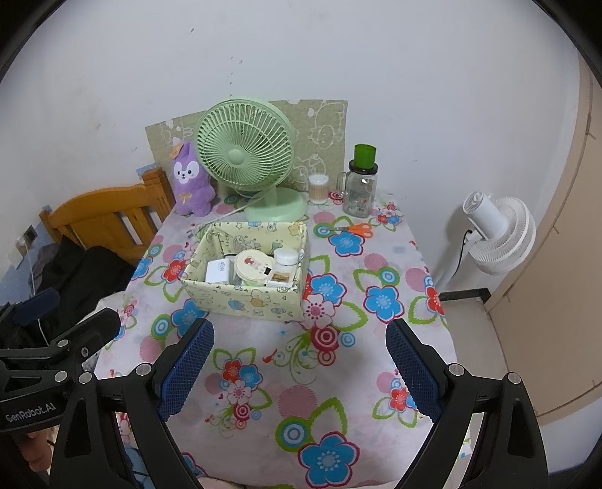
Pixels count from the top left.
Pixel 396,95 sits 47.2 cm from the camera.
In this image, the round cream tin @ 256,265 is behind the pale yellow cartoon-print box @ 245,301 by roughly 8.0 cm.
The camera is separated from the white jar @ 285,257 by 42.7 cm.
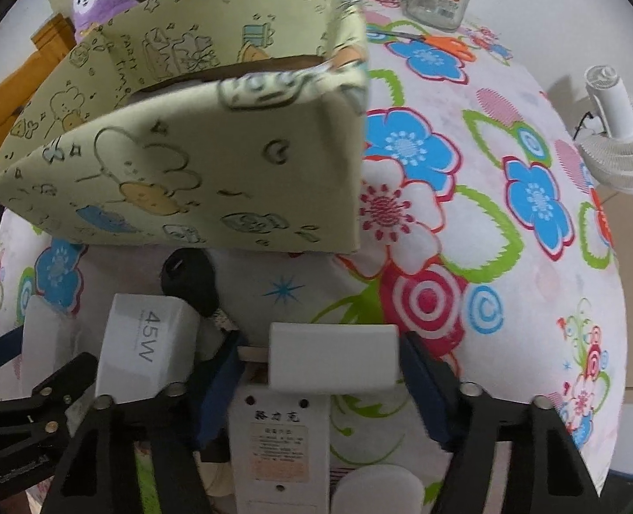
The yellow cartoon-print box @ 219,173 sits 6.3 cm from the camera.
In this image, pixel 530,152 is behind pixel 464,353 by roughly 4.2 cm.
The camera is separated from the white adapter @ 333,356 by 8.7 cm.
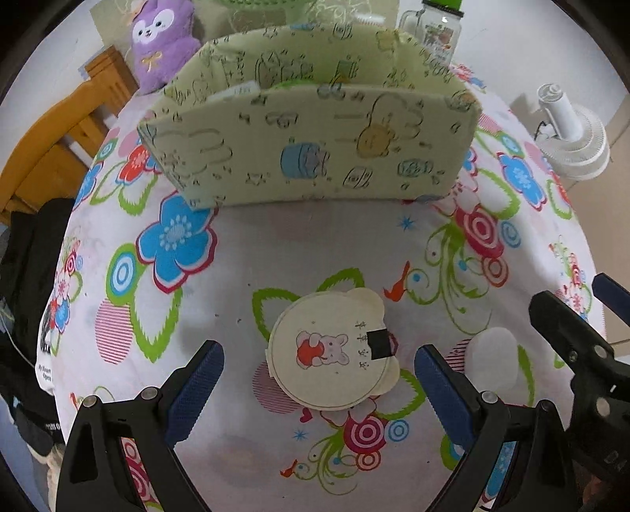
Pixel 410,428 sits 13.0 cm from the camera.
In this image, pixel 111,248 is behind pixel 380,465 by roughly 5.0 cm.
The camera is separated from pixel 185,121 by 9.2 cm.
